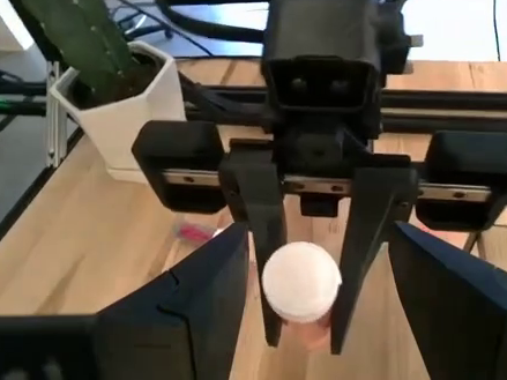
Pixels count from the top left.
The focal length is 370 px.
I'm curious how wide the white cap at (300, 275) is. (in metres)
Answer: I'd put it at 0.026 metres.
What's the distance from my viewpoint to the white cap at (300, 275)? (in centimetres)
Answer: Somewhere near 12.9 centimetres.
